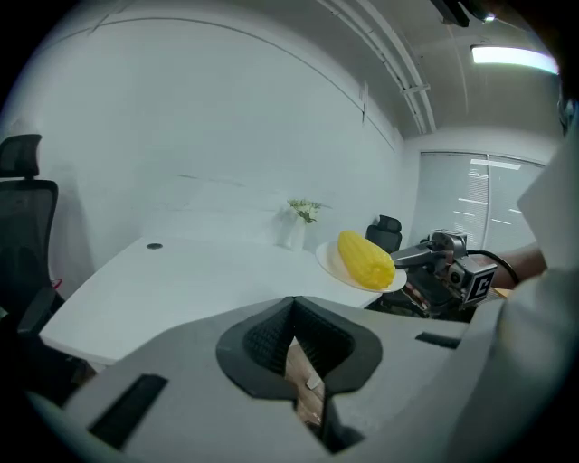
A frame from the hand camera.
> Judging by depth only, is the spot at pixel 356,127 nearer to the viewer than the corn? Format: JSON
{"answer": false}
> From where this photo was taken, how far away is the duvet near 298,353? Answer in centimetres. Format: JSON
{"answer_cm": null}
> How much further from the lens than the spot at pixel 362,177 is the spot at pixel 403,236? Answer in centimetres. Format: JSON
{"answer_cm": 66.8}
